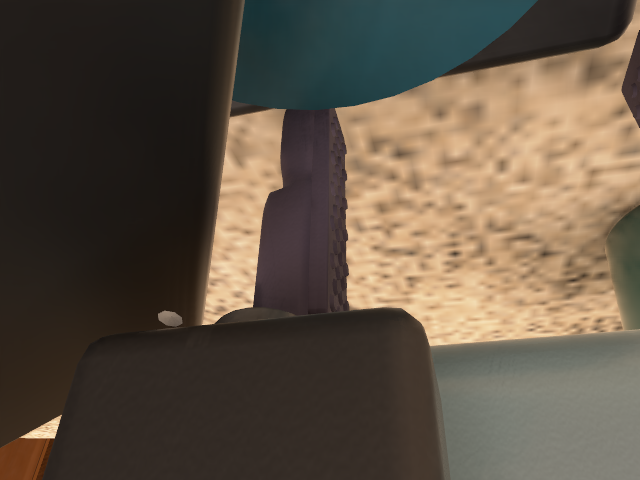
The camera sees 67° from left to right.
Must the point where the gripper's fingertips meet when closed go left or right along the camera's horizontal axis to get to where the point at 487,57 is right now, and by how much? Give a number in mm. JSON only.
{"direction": "right", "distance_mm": 30}

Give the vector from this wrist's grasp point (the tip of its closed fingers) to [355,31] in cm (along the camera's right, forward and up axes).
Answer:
(0.1, -3.3, 0.6)

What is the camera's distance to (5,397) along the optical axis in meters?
0.07

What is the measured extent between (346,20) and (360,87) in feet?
0.05

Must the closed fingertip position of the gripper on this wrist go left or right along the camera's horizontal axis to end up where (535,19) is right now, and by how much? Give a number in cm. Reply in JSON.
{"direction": "right", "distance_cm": 3.6}

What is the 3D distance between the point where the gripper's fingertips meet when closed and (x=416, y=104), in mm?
30

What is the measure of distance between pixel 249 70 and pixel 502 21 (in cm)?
4.5

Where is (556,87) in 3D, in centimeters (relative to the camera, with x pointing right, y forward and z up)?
(6.2, 12.6, 4.0)

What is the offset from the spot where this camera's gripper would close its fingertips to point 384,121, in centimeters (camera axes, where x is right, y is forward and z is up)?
(1.4, 2.4, 0.5)

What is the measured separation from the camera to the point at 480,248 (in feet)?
0.63

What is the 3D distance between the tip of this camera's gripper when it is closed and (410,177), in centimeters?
5.1

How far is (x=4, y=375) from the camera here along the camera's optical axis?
0.198 ft

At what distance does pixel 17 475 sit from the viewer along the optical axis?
6.197 ft

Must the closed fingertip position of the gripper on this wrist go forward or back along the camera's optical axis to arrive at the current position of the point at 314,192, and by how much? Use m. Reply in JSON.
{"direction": "back", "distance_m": 0.022}

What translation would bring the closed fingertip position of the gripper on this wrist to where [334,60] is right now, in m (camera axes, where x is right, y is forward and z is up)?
(-0.002, -0.027, 0.003)

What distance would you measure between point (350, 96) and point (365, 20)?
0.02 meters

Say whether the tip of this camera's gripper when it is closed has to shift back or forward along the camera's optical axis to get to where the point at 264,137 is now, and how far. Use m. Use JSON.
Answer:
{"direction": "forward", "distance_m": 0.033}

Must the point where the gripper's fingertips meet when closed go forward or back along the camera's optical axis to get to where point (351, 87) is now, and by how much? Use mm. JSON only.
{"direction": "back", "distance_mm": 21}

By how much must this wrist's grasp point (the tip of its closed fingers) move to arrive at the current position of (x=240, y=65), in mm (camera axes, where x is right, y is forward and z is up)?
(-20, -25, 3)

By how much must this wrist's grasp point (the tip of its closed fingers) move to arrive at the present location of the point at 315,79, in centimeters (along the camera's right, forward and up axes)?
(-0.6, -2.3, 0.1)
